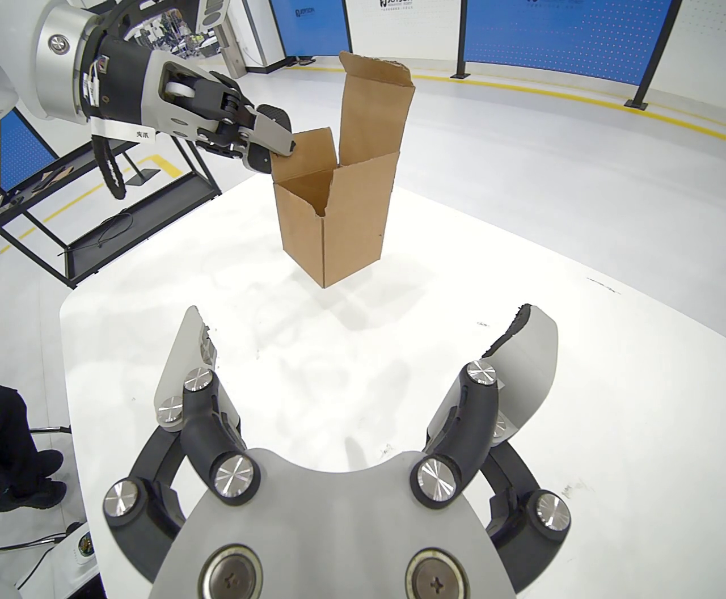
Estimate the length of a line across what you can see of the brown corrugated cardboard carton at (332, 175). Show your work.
True size ≈ 20.6 cm
Opposite edges: (312, 277), (357, 55)
Apparent size = √((357 - 312)² + (277 - 55)²) = 227 px
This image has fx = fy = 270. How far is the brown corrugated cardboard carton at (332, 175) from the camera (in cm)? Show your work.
Depth = focal length × true size / apparent size = 270 × 20.6 / 227 = 24.5 cm
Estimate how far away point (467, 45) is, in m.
2.290
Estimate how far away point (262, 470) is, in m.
0.061
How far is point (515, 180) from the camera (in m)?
1.472
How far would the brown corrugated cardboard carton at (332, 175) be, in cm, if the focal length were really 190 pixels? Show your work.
Depth = focal length × true size / apparent size = 190 × 20.6 / 227 = 17.2 cm
